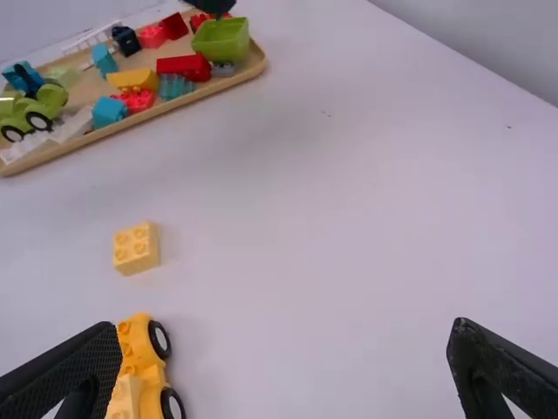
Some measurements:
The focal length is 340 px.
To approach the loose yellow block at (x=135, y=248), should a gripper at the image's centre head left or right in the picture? left
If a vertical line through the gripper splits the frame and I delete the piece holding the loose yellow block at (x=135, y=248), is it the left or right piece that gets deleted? left
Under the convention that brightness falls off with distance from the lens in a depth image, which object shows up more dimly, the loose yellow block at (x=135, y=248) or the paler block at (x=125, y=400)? the loose yellow block
